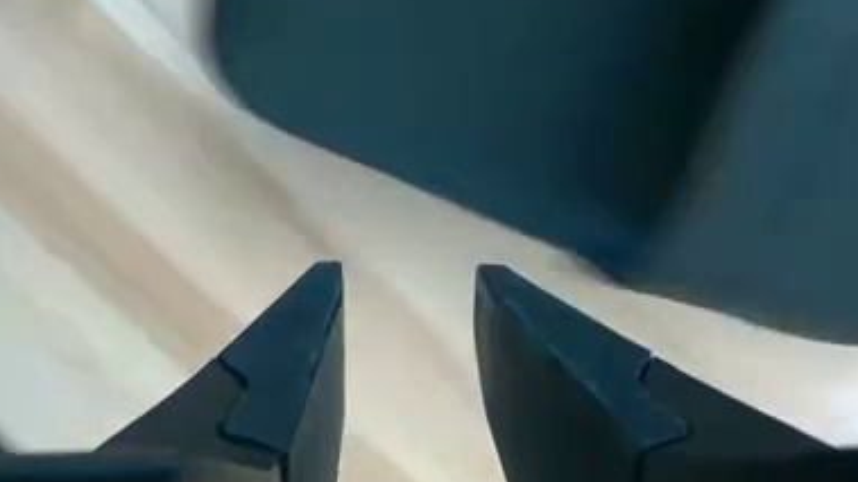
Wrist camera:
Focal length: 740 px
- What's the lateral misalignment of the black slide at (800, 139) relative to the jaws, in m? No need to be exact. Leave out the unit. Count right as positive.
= +0.10
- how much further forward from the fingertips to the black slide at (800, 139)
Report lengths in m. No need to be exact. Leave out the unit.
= 0.09
